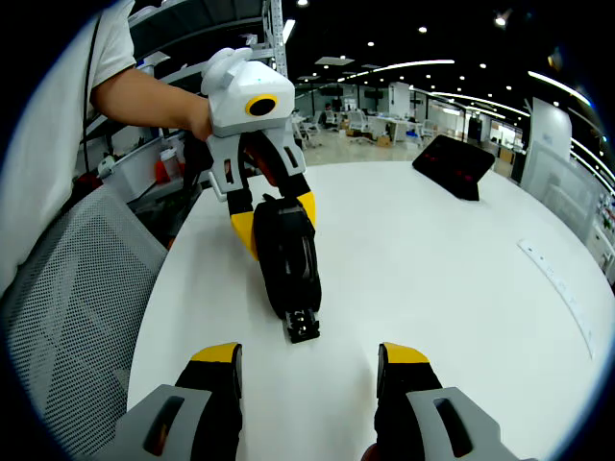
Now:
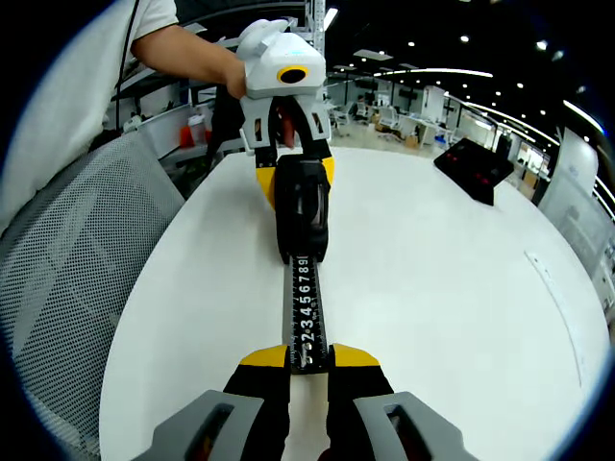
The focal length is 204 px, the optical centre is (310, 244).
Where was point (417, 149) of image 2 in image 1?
[390, 147]
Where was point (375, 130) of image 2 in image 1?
[346, 135]
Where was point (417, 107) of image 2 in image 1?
[384, 105]
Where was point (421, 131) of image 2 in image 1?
[391, 129]
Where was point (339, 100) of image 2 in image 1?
[307, 111]
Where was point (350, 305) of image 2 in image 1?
[352, 345]
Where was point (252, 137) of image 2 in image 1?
[223, 180]
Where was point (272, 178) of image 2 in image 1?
[251, 229]
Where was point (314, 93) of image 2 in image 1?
[284, 125]
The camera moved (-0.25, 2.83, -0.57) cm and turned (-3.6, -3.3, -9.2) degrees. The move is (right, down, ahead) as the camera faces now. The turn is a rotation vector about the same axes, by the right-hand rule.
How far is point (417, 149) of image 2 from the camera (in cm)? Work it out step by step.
Same point in image 1: (390, 147)
Lens distortion: too large to triangulate
Depth by eye: about 319.3 cm
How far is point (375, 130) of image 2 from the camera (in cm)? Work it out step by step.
Same point in image 1: (346, 135)
Lens distortion: too large to triangulate
Depth by eye: about 366.1 cm
